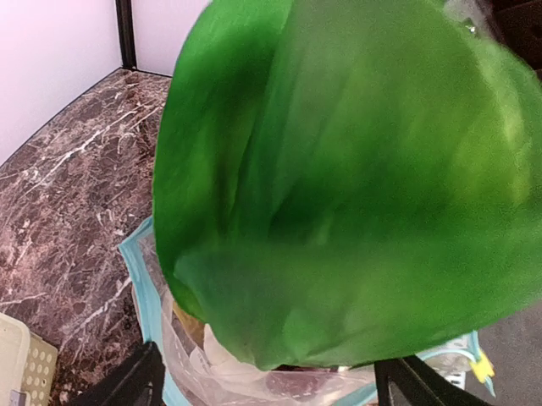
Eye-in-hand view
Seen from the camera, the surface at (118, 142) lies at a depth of 46 centimetres.
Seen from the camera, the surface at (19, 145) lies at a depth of 44 centimetres.
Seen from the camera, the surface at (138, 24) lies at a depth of 60 centimetres.
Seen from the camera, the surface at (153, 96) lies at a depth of 55 centimetres.
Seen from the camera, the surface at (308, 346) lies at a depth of 8 centimetres.
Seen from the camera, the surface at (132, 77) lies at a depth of 60 centimetres.
